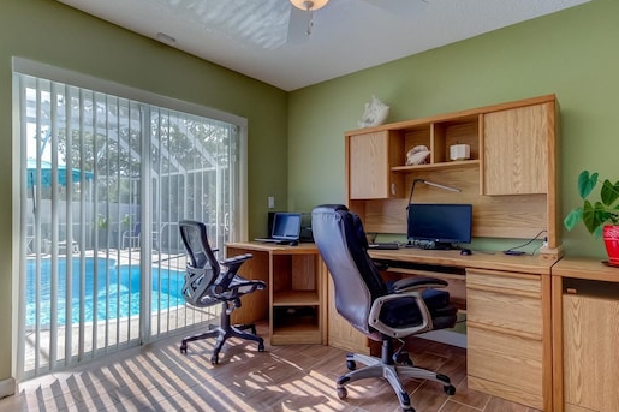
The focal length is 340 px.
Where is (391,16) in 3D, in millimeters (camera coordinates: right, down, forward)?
(592, -1381, 2470)

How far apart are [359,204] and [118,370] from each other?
7.82ft

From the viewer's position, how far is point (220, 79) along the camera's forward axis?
338 centimetres

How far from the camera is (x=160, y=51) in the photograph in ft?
9.46

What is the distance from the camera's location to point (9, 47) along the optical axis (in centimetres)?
209

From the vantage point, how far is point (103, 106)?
255cm

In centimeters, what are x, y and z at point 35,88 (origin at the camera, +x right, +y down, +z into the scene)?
(-183, -79, 222)

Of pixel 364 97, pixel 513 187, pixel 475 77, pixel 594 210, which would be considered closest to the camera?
pixel 594 210

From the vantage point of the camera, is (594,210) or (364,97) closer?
(594,210)

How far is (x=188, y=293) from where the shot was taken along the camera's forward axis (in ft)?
8.92

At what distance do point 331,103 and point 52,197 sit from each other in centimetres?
269

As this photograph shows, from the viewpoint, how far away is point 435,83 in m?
3.04

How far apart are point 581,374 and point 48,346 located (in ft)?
10.8

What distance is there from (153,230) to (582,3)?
11.9ft

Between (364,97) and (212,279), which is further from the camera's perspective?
(364,97)

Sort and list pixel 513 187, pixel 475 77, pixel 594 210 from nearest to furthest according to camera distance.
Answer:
pixel 594 210 < pixel 513 187 < pixel 475 77

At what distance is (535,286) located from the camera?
6.58ft

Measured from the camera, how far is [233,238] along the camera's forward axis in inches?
140

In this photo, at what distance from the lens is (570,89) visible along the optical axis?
2448 mm

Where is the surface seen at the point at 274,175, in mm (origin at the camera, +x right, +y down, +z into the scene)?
(-409, -354, 3974)

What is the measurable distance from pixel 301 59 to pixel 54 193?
232 cm

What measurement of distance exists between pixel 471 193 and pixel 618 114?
1.03m

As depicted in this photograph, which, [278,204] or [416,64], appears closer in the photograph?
[416,64]
